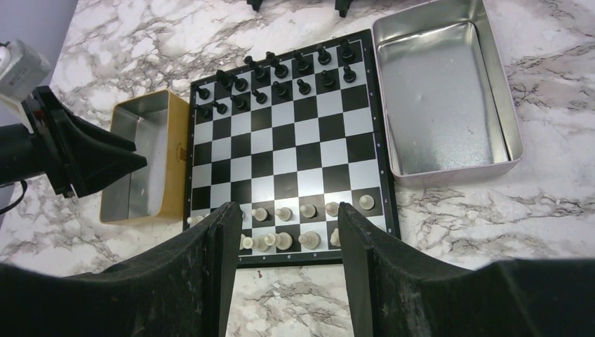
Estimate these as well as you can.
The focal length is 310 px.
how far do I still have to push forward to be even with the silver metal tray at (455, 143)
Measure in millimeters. roughly 149 millimeters
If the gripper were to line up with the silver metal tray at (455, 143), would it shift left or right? right
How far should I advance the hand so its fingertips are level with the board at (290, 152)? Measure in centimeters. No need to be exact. roughly 18 centimeters
